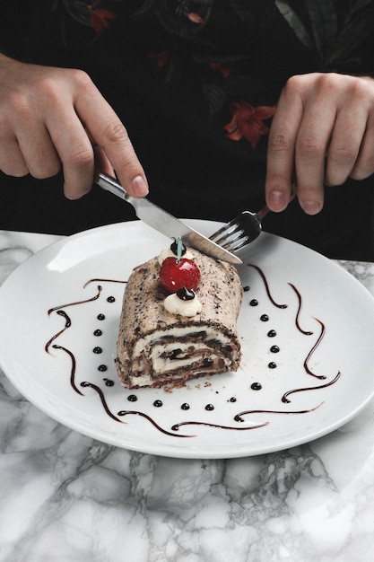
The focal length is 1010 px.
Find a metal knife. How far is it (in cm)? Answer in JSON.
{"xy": [166, 221], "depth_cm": 63.3}
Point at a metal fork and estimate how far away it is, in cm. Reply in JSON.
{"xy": [243, 228], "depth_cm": 67.7}
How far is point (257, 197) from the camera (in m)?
0.76
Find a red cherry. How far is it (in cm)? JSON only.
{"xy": [178, 275], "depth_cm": 60.3}
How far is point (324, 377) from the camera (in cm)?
59.6
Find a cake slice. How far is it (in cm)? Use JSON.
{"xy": [175, 330], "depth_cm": 60.4}
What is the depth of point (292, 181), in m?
0.66
